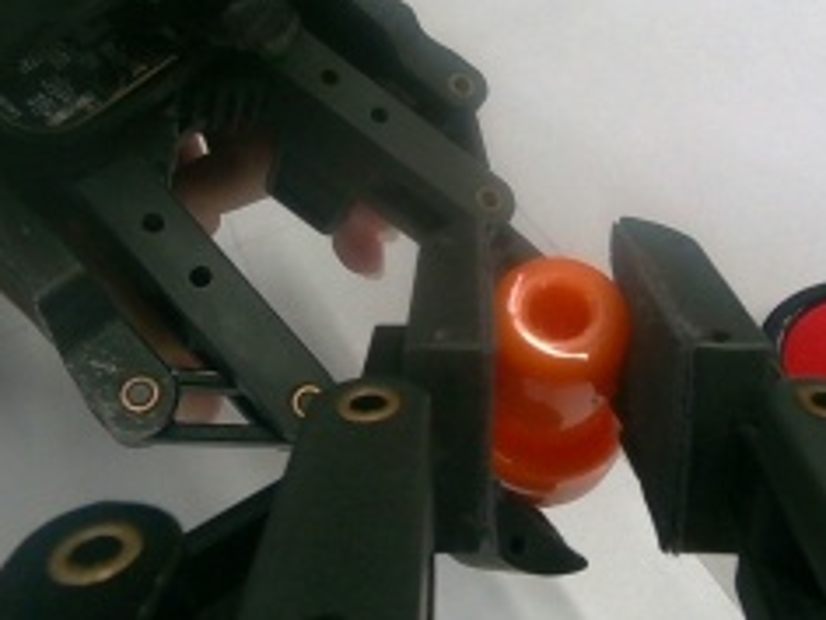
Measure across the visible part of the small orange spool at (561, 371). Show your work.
Real span ≈ 3.1 cm
Edges: (558, 503), (564, 261)
Span in pixels = sqrt((564 - 558)^2 + (503 - 261)^2) = 242 px
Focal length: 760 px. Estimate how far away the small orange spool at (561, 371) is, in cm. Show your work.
Distance from the camera = focal length * real span / span in pixels = 760 * 3.1 / 242 = 9.7 cm
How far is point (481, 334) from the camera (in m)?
0.074
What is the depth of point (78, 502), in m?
0.198
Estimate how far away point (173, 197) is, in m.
0.106
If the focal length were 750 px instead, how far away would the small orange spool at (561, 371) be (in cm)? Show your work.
Distance from the camera = focal length * real span / span in pixels = 750 * 3.1 / 242 = 9.6 cm
